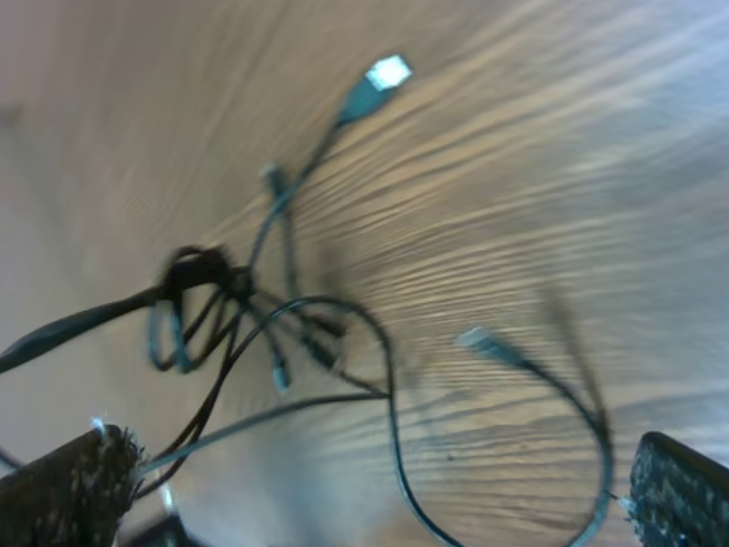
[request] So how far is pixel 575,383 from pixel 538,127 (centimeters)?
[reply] Roughly 11.8 cm.
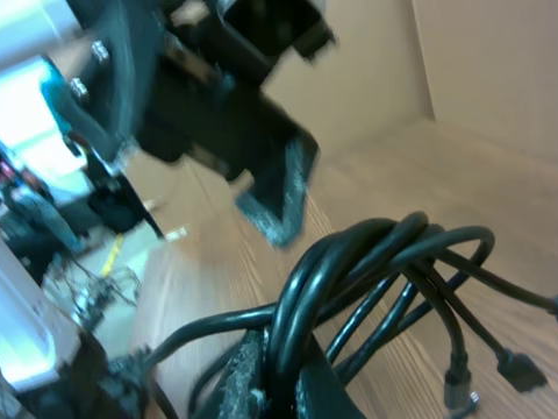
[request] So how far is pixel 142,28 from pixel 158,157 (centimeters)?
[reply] Roughly 7.7 cm.
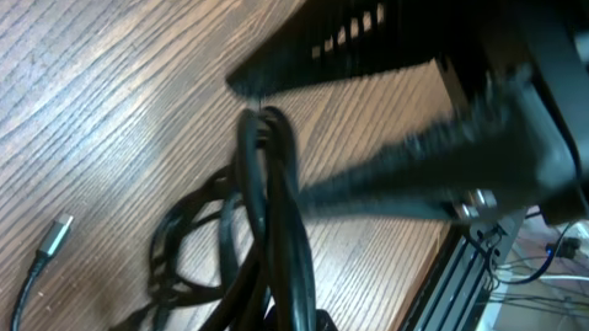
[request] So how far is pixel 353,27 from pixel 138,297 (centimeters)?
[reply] Roughly 24.8 cm.
